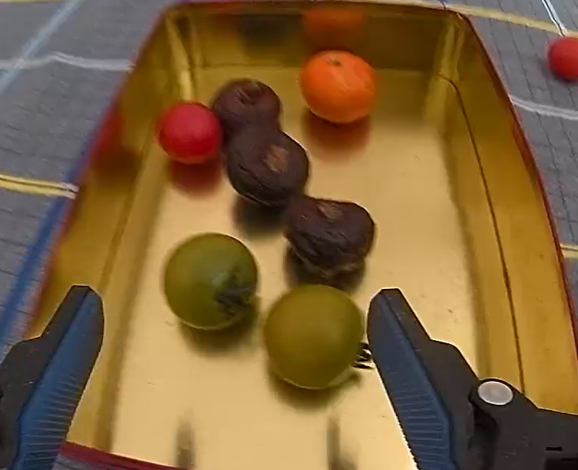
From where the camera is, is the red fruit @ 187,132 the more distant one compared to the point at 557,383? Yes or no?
yes
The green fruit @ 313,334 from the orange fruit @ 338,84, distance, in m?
approx 0.134 m
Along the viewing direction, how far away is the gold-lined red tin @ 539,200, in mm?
The camera is 170 mm from the gold-lined red tin @ 539,200.
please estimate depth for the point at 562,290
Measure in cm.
About 14.8 cm from the camera.
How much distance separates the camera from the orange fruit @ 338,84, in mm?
The depth is 236 mm.
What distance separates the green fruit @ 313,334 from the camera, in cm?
It's roughly 15.9 cm from the lens.
